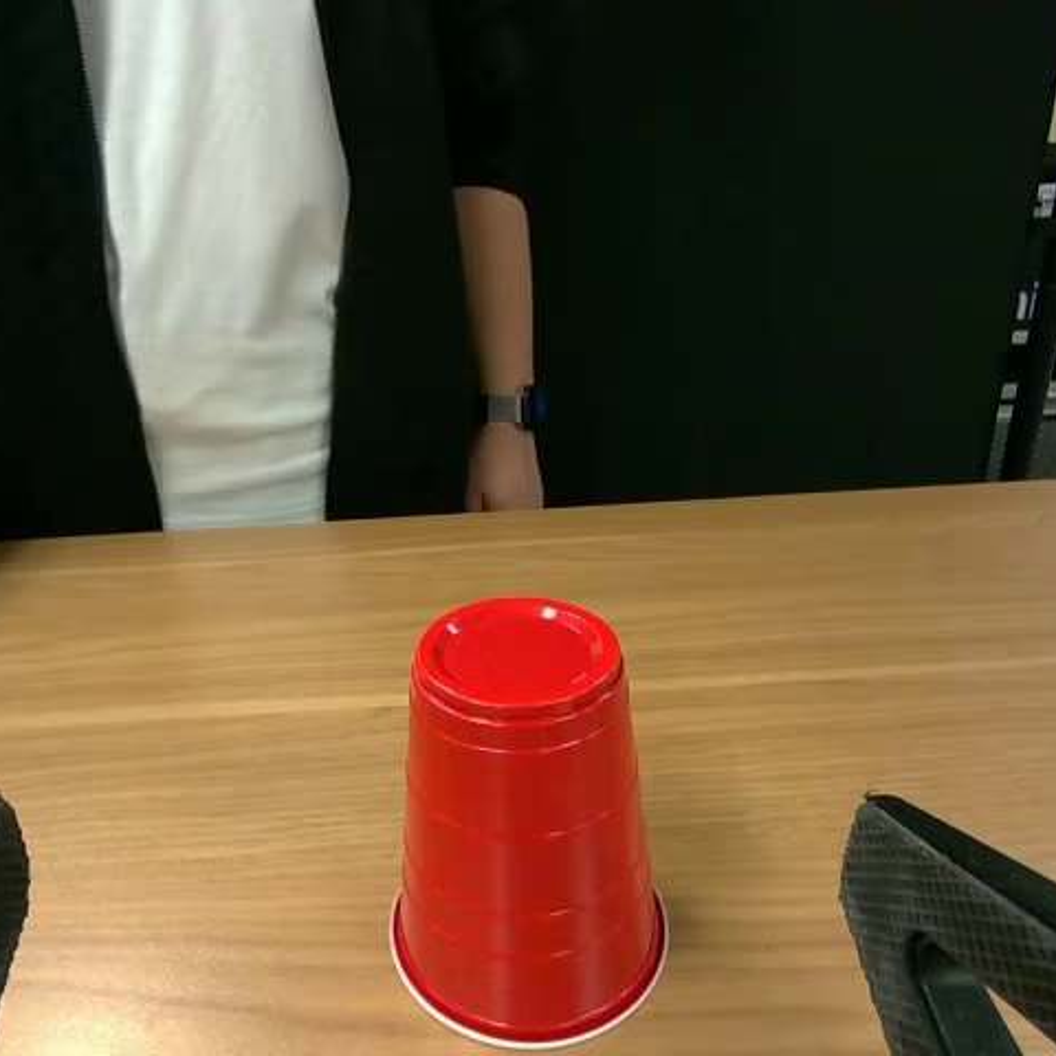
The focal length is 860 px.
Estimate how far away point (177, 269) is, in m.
0.598
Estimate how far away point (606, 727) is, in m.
0.232
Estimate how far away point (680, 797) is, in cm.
35.1
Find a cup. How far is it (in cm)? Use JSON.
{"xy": [529, 933], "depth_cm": 24.3}
